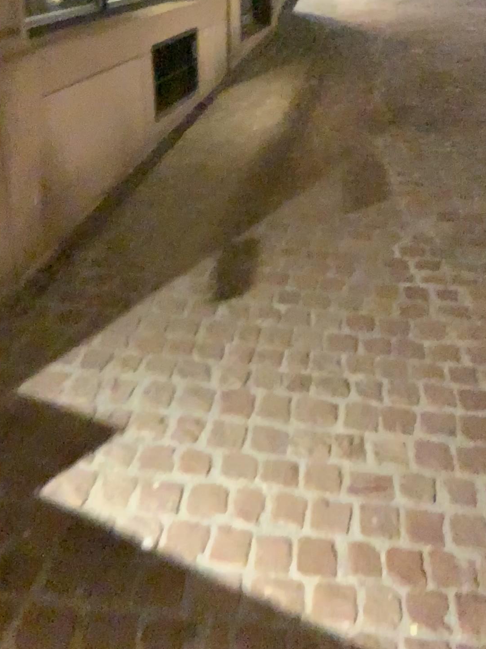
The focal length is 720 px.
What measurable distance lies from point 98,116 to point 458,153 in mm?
1767

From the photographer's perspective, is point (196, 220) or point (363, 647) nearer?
point (363, 647)

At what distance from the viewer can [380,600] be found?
4.61ft

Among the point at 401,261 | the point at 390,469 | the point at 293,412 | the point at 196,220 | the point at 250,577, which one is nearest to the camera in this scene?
the point at 250,577

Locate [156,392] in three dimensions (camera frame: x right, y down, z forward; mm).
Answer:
(-231, 179, 1921)

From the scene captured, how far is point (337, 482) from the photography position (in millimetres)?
1661

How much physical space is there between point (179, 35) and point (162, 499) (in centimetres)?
271

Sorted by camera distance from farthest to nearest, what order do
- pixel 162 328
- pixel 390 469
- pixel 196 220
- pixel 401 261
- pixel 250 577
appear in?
1. pixel 196 220
2. pixel 401 261
3. pixel 162 328
4. pixel 390 469
5. pixel 250 577

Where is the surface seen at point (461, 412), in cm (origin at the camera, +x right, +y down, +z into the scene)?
(58, 23, 188)

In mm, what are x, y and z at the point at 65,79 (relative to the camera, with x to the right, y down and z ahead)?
(-612, -844, 2475)

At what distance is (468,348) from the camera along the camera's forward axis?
2.11 meters

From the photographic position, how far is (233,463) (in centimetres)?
171

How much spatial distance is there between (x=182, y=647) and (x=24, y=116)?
1.63 m

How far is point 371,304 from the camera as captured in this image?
7.54 ft

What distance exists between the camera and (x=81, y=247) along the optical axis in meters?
2.60

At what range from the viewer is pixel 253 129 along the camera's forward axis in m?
3.71

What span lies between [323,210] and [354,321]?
0.83 metres

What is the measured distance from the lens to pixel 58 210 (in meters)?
2.55

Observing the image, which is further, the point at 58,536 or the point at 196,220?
the point at 196,220

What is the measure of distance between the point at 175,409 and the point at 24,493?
43 cm

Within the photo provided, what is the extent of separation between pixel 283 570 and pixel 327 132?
2706mm

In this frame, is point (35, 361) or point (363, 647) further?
point (35, 361)

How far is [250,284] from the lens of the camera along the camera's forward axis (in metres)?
2.40
